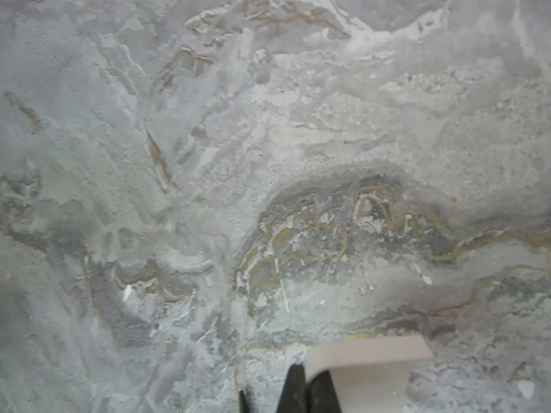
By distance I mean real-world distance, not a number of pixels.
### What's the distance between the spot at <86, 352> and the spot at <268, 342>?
18.2 cm

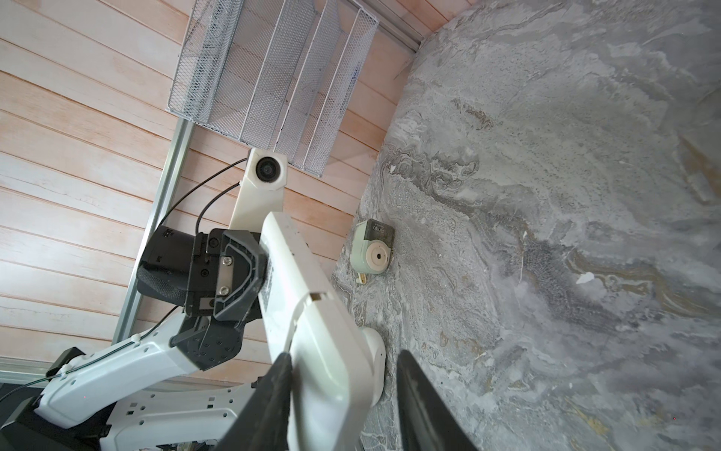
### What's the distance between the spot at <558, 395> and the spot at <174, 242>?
36.5 cm

